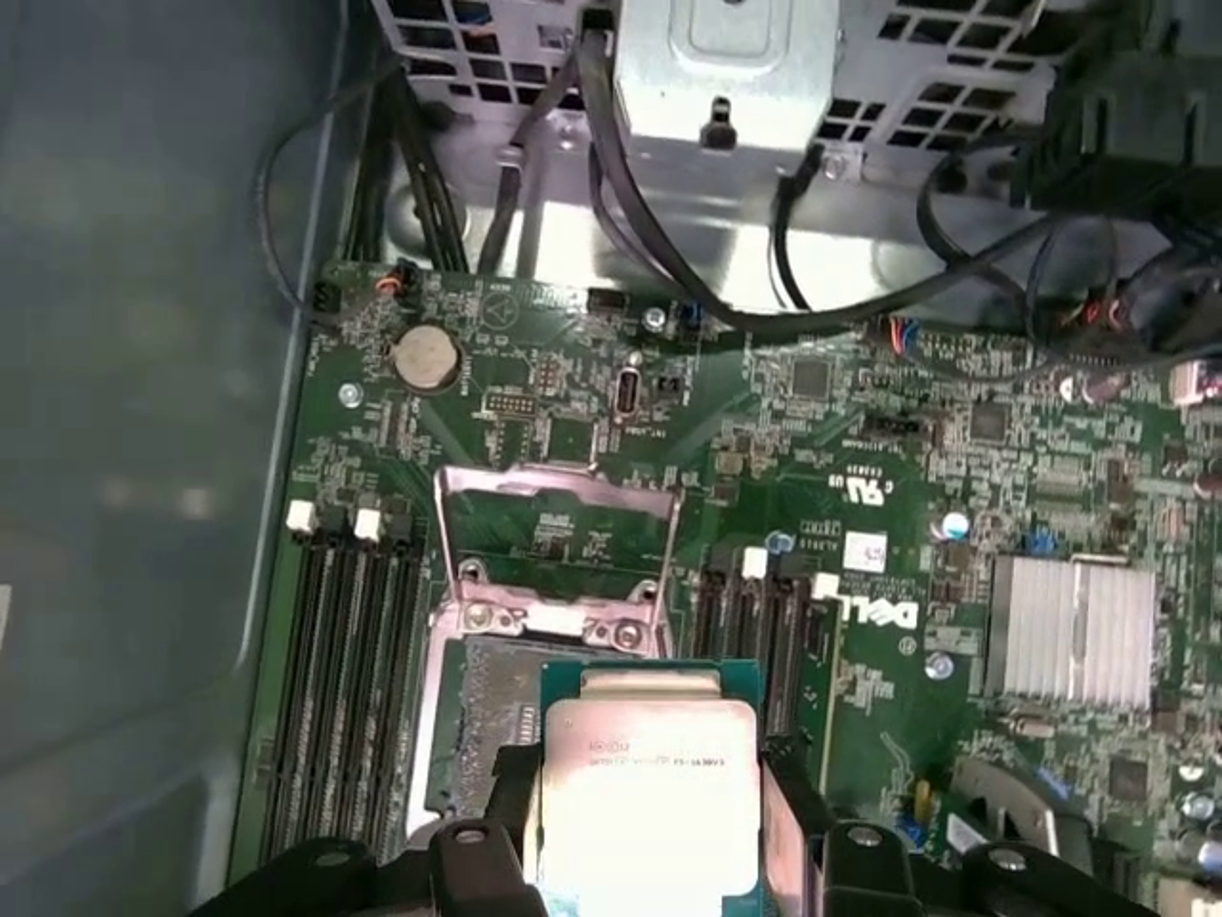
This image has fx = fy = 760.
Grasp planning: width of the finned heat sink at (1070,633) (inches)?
Around 1.9 in across.
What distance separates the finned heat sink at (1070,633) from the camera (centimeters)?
Estimated at 22.5 cm.
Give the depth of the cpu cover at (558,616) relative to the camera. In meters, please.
0.229 m, roughly.
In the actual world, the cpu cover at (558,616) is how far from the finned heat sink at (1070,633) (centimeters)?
Somewhere around 15.4 cm.
